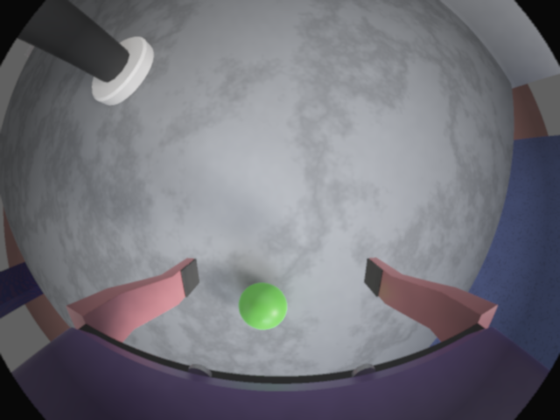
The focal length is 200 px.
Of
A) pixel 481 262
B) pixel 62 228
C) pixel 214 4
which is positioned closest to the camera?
pixel 214 4

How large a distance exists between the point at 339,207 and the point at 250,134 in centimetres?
10.0

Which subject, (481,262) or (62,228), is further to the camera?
(481,262)

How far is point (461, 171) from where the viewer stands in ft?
0.541

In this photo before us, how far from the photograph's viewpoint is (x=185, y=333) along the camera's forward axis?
17.9cm

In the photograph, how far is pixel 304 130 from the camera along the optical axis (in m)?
0.157

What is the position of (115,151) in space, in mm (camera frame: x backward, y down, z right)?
(-153, -63, -178)

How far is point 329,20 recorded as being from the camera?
0.464 ft

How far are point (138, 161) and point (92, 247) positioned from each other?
138mm

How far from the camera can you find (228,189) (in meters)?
0.162

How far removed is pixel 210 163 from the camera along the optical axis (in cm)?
15.8

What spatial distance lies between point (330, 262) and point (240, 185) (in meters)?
0.106

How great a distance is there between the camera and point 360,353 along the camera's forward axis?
0.618ft

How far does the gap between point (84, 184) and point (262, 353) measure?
0.985 feet

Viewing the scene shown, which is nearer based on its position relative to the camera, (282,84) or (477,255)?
(282,84)

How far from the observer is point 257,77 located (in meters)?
0.150

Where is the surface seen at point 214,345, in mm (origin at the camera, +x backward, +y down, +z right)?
(-181, 157, -76)
